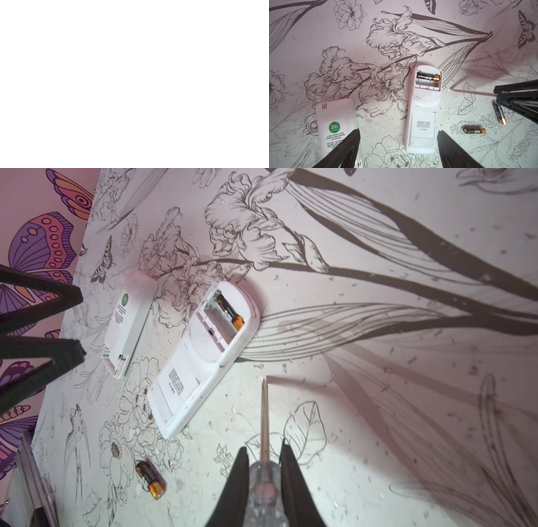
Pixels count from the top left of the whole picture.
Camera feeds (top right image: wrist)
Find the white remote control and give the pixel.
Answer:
(423, 110)

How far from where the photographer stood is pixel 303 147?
153 millimetres

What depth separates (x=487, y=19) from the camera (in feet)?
0.71

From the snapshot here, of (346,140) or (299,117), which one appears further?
(299,117)

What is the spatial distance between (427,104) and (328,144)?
0.17 meters

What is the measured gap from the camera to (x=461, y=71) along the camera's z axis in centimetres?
20.0

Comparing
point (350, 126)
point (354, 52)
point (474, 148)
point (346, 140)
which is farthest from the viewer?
point (474, 148)

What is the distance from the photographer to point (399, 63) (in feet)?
0.60

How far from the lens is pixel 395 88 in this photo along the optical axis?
179 millimetres

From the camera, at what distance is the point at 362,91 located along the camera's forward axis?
17.0 centimetres

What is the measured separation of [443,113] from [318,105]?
0.22 m

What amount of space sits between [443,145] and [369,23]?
0.676 feet

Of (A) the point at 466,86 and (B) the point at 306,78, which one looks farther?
(A) the point at 466,86

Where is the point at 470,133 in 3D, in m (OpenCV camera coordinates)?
(0.145, 0.095, 0.187)

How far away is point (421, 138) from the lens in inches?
6.52

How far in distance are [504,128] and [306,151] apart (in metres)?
0.39

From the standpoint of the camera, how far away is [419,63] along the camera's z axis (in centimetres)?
18.8

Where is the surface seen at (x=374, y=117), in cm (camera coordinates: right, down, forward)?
(-4.2, 5.9, 17.1)
